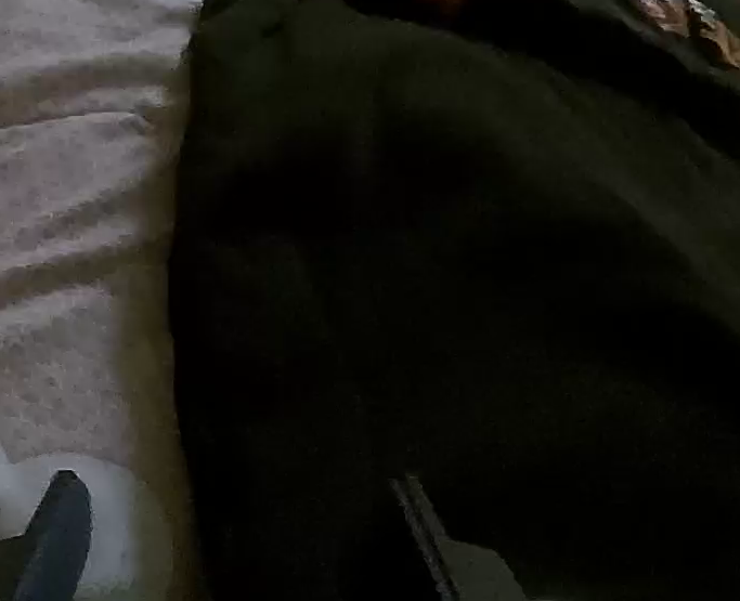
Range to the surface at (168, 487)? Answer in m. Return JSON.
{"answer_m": 0.125}

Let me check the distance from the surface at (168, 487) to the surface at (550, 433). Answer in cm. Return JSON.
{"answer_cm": 9.1}

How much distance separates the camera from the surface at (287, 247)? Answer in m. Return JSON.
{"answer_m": 0.152}

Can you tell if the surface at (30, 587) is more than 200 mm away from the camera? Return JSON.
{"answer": false}

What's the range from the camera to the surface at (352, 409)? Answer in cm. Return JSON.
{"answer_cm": 13.7}

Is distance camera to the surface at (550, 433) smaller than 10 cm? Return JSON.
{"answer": false}

